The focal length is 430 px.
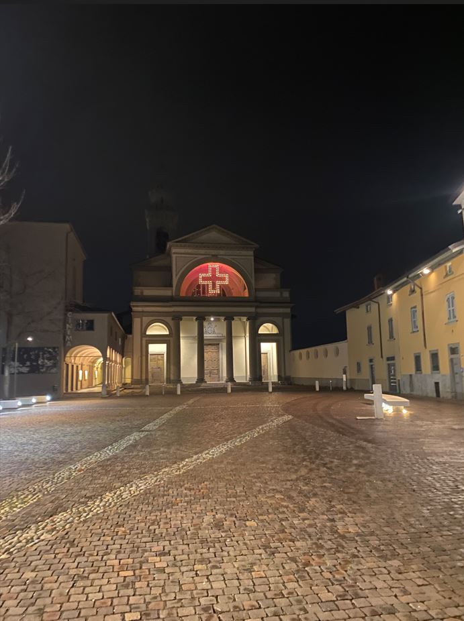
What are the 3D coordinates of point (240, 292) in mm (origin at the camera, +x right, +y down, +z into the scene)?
(930, -1895, 45844)

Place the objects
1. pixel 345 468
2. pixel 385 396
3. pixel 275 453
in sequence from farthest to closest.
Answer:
1. pixel 385 396
2. pixel 275 453
3. pixel 345 468

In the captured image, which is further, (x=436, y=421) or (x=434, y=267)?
(x=434, y=267)

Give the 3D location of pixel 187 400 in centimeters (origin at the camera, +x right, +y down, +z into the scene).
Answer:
(-266, 530, 2545)

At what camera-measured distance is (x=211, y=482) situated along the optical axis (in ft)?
21.6

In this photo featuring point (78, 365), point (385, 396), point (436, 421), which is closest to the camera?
point (436, 421)

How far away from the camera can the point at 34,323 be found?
30391mm

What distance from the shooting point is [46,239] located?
31906 mm

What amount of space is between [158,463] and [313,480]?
300 centimetres

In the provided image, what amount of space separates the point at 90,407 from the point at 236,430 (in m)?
11.5

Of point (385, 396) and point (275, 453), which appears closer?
point (275, 453)

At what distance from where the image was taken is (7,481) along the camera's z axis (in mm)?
6871

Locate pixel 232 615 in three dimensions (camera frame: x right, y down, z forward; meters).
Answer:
(0.00, 2.16, 3.05)

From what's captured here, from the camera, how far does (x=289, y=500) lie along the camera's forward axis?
5.60 metres

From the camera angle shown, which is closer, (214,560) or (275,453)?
(214,560)

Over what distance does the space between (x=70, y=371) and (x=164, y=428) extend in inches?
877

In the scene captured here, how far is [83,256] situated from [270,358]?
852 inches

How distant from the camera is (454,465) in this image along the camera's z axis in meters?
7.39

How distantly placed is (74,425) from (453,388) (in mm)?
17413

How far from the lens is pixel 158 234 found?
64812mm

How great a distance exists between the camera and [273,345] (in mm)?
46031

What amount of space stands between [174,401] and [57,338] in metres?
11.3

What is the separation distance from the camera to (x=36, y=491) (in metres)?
6.29
